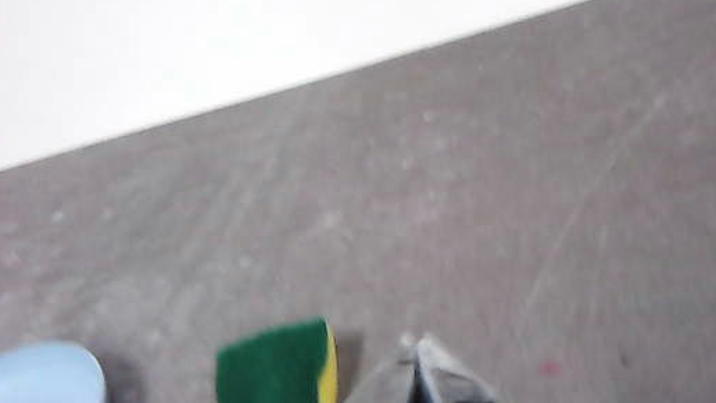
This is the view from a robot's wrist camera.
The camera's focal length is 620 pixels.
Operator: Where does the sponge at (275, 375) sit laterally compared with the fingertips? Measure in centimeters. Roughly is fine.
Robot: left 8 centimeters
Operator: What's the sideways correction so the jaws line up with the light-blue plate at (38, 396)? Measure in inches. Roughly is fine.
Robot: left 10 inches
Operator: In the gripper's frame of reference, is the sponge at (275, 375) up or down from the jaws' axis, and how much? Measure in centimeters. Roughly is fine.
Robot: down 12 centimeters
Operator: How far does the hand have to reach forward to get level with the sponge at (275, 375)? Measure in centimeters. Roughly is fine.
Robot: approx. 17 centimeters
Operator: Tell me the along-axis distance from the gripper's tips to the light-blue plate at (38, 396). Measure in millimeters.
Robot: approx. 242 millimeters
